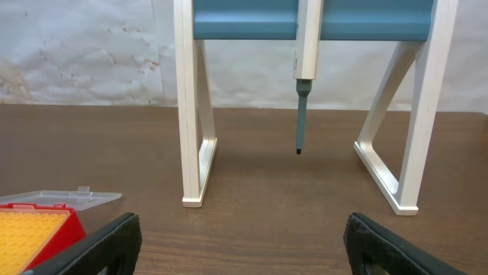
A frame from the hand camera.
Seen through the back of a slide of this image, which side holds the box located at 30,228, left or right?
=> right
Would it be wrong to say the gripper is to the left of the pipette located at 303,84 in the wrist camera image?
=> no
